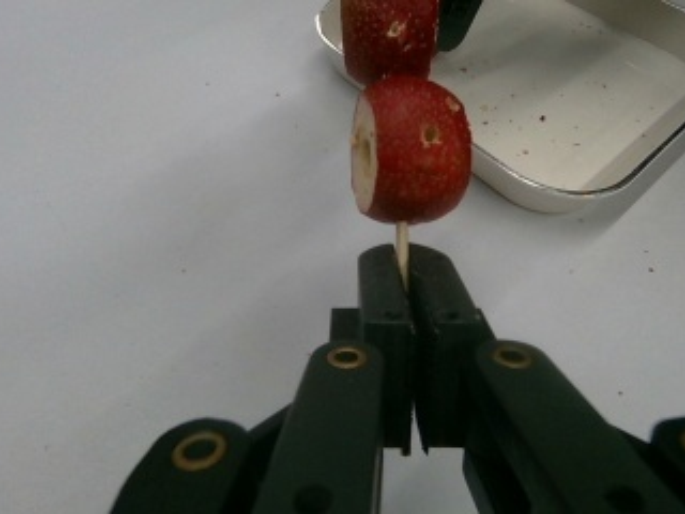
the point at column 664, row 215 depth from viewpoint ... 172 millimeters
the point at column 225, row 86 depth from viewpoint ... 207 millimeters
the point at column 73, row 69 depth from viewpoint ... 211 millimeters
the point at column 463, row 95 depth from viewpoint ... 202 millimeters
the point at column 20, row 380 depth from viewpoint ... 135 millimeters
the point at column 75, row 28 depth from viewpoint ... 228 millimeters
